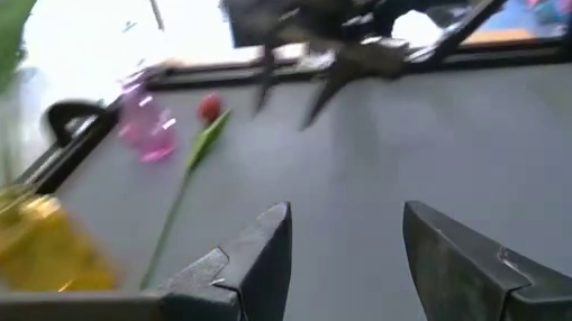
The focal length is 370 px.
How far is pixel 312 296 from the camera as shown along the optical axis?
0.941ft

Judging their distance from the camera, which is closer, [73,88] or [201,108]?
[201,108]

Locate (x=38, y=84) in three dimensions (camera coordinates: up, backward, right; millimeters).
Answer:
(626, -3125, -2026)

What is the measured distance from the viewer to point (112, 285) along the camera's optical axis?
1.060 feet

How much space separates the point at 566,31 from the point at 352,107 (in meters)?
0.368

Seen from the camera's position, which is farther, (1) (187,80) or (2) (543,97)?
(1) (187,80)

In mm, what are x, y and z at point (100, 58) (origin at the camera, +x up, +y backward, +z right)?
(917, -3377, -1659)

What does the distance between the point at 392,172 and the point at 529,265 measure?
33.8 centimetres

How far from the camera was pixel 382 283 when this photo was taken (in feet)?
0.941

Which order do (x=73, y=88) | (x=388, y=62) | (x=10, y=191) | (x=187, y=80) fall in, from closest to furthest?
(x=10, y=191), (x=388, y=62), (x=187, y=80), (x=73, y=88)

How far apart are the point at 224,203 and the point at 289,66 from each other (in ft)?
1.084

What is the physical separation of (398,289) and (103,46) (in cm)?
406.3

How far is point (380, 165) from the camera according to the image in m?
0.406

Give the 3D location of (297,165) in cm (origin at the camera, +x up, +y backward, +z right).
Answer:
(-0.6, -42.8, 1.4)

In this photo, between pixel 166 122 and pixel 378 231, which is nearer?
pixel 378 231

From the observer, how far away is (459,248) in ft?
0.233

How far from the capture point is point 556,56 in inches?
21.44

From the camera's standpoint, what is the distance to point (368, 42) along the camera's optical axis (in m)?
0.325

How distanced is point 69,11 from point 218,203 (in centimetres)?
471.6

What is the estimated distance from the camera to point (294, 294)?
0.291 metres

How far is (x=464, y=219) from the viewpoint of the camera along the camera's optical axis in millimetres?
325

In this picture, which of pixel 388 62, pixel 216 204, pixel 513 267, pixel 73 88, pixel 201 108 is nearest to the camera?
pixel 513 267

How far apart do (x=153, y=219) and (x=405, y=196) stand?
26.0 centimetres
